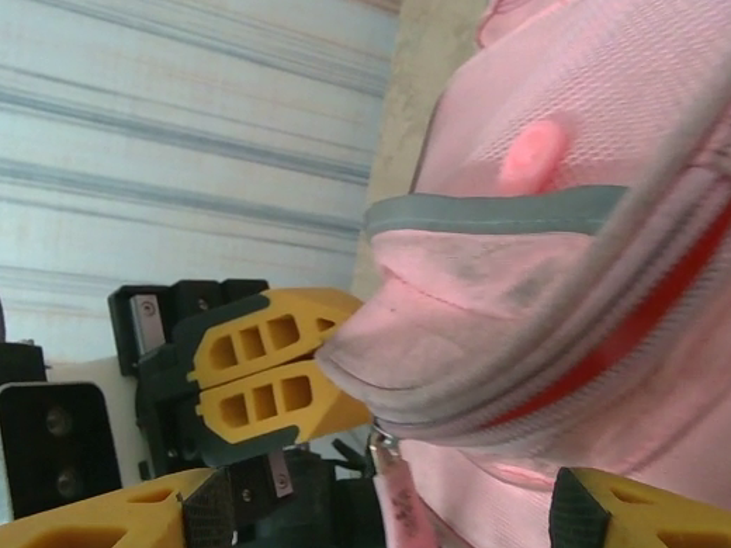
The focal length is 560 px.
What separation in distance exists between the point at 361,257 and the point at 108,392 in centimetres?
48.7

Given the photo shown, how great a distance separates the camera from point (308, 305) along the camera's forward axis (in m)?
0.182

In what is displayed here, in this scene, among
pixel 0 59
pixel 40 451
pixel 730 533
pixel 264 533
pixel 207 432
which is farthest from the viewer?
pixel 0 59

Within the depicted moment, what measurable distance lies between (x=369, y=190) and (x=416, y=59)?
0.160 m

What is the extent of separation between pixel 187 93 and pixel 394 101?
0.240 m

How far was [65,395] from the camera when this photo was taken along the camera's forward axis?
169mm

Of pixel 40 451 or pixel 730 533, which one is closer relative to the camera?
pixel 730 533

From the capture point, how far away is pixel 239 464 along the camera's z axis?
0.704ft

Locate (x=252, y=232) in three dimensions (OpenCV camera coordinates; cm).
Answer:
(-14.3, -5.2, 71.0)

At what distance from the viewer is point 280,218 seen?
718mm

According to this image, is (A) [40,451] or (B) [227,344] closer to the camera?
(A) [40,451]

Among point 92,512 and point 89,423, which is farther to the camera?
point 89,423

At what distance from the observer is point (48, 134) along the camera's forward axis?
618 millimetres

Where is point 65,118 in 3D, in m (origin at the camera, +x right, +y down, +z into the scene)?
(-0.328, -0.169, 0.621)

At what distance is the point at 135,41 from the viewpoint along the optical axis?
0.629 metres

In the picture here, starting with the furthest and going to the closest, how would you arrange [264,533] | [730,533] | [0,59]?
[0,59], [264,533], [730,533]

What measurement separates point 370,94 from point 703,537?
27.94 inches

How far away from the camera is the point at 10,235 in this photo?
62.5 centimetres

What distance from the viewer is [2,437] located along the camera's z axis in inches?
5.73

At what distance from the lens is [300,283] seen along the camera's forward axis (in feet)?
2.438

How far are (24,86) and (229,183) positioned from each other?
230mm

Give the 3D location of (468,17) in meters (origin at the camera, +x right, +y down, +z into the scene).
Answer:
(0.093, -0.231, 0.502)

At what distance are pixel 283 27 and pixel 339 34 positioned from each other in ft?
0.230
